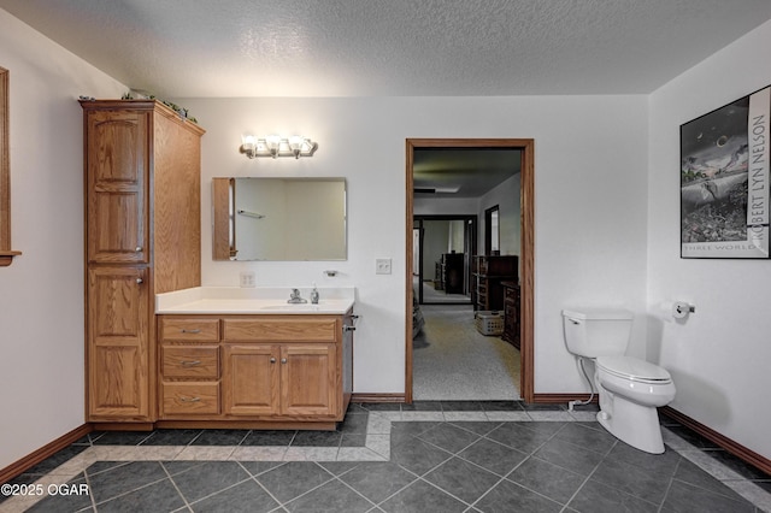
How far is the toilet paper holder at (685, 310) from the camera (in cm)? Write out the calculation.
Endpoints: (672, 309), (695, 309)
Physical size ≈ 15.6 cm
Apparent size = 695 - 672 = 23 px
Focal length ≈ 350 px
Distance from the camera = focal length × physical size / apparent size = 350 × 15.6 / 23 = 237.4 cm
